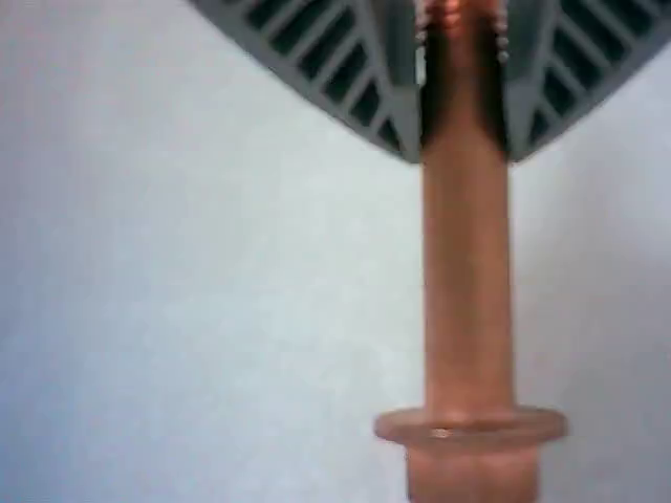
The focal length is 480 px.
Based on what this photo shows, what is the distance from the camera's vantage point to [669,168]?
0.131 meters
